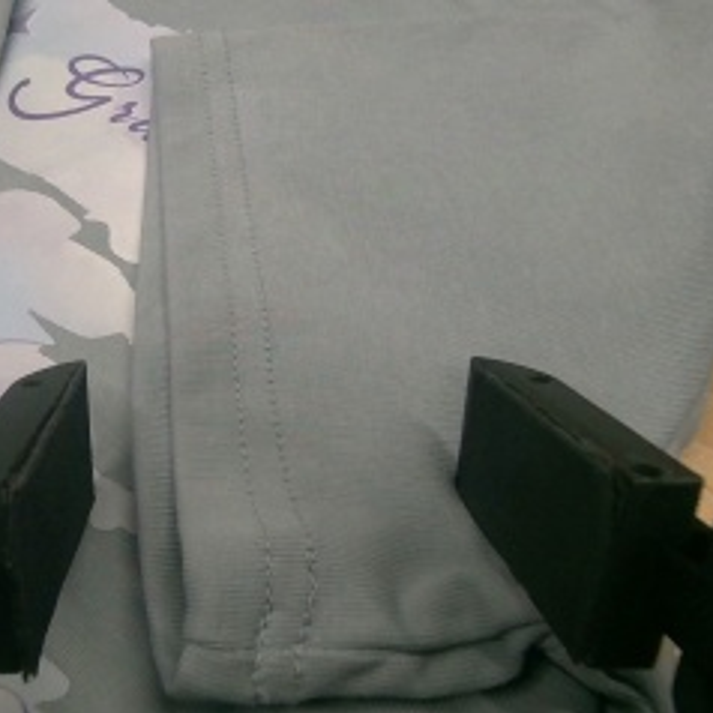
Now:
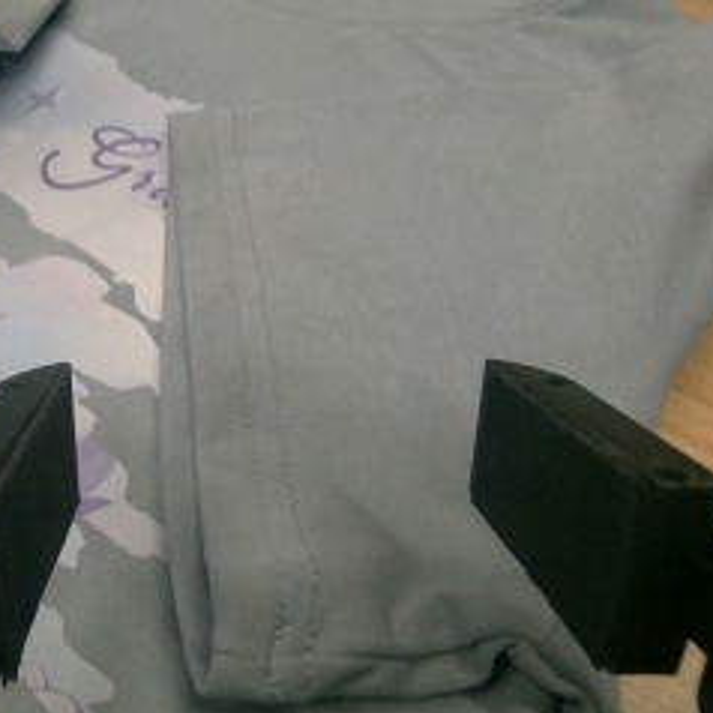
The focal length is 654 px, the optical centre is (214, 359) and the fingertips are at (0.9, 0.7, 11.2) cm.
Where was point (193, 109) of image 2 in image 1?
[181, 35]
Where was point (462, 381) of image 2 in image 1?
[482, 334]
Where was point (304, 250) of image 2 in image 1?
[302, 185]
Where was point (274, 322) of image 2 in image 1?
[266, 264]
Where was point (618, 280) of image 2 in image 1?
[663, 220]
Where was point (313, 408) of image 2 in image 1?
[309, 361]
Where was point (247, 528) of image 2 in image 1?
[229, 496]
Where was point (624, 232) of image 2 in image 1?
[668, 169]
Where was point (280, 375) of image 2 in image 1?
[271, 324]
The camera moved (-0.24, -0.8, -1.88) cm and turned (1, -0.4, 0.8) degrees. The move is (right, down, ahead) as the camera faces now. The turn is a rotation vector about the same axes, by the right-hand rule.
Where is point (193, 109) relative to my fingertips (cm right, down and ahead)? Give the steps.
In image 1: (181, 35)
Lens distortion: small
With the camera's turn undone = (181, 35) rotated by (-1, 0.4, -0.8) degrees = (181, 50)
Disparity in y = 50 - 109 = -59 px
Pixels from centre = 50 - 359 = -309 px
Depth = (focal length × move down - pixels from centre × move ahead) / disparity = (654 × (-0.8) - (-309) × (-1.88)) / (-59) = (-523.2 - 580.92) / (-59) = -1104.12 / (-59) = 18.7 cm
Right of the camera = (x - centre x) × depth / focal length = (193 - 214) × 18.7 / 654 = -0.6 cm
Down from the camera = (y - centre y) × depth / focal length = (109 - 359) × 18.7 / 654 = -7.1 cm
From the fingertips = (right, down, depth) - fingertips = (-0.6, -7.1, 18.7) - (0.9, 0.7, 11.2) = (-1.5, -7.8, 7.5) cm
Between the fingers? no
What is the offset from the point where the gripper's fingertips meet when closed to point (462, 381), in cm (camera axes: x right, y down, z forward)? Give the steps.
In image 1: (482, 334)
Lens distortion: small
With the camera's turn undone = (482, 334) rotated by (-1, 0.4, -0.8) degrees = (487, 342)
Disparity in y = 342 - 381 = -39 px
Pixels from centre = 342 - 359 = -17 px
Depth = (focal length × move down - pixels from centre × move ahead) / disparity = (654 × (-0.8) - (-17) × (-1.88)) / (-39) = (-523.2 - 31.96) / (-39) = -555.16 / (-39) = 14.2 cm
Right of the camera = (x - centre x) × depth / focal length = (462 - 214) × 14.2 / 654 = 5.4 cm
Down from the camera = (y - centre y) × depth / focal length = (381 - 359) × 14.2 / 654 = 0.5 cm
From the fingertips = (right, down, depth) - fingertips = (5.4, 0.5, 14.2) - (0.9, 0.7, 11.2) = (4.5, -0.2, 3.0) cm
Between the fingers? no
